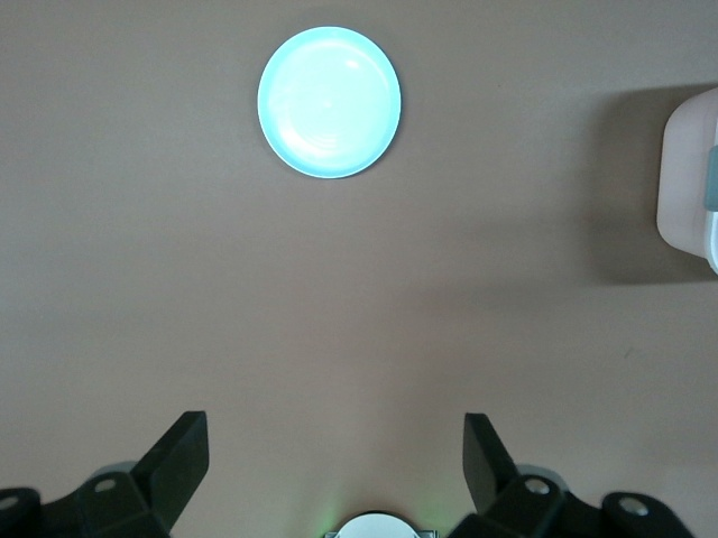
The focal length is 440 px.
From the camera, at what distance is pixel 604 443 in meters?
0.66

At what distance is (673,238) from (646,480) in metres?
0.39

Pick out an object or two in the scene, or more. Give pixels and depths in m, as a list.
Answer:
- box (689,181): 0.493 m

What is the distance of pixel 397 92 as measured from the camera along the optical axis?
553 millimetres

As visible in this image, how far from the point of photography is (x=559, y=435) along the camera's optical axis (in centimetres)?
66.3

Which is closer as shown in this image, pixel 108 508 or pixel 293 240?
pixel 108 508

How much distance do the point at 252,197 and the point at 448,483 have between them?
0.53 meters

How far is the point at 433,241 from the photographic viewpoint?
607 mm

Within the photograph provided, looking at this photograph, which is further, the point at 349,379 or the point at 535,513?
the point at 349,379

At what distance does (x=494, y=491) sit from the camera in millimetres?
116

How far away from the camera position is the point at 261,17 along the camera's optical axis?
0.56 m

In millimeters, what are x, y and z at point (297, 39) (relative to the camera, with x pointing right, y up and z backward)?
(-81, 295, -544)

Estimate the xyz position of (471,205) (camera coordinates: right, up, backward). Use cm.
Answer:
(14.9, 9.3, -59.4)

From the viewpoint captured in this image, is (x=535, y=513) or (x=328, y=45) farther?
(x=328, y=45)

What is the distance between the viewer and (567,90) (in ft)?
1.82

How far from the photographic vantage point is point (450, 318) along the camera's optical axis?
0.63 meters

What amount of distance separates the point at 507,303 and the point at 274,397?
1.240 ft

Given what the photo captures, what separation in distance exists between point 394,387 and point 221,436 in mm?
289
